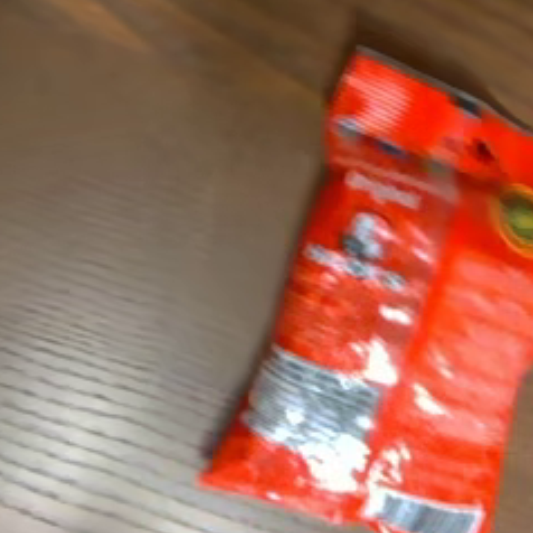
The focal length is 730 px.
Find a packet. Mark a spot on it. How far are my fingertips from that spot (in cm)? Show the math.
Where the fingertips would meet: at (282, 476), depth ≈ 9.5 cm
Packet: at (460, 216), depth ≈ 24.9 cm
Forward = object depth − fingertip depth = 24.9 − 9.5 = 15.4 cm
Right of the fingertips ≈ 5.9 cm
Down from the fingertips ≈ -3.5 cm
Total distance = √(forward² + right² + down²) = √(15.4² + 5.9² + (-3.5)²) = 16.9 cm
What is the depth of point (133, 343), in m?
0.273
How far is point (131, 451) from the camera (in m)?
0.276
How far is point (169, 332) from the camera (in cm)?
27.4
